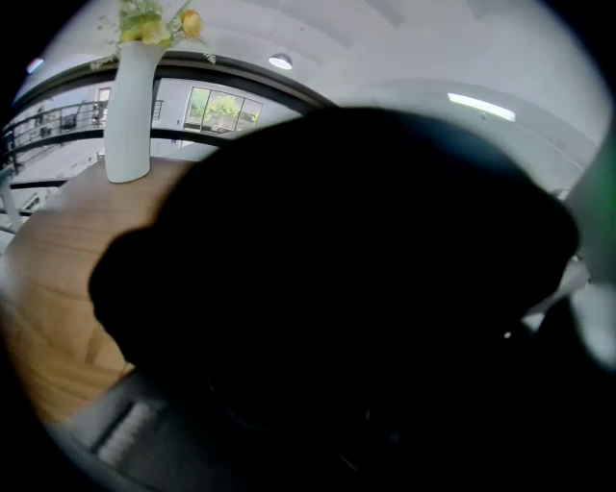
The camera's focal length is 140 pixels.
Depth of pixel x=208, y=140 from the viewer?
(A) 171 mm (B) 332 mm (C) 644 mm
(B) 332 mm
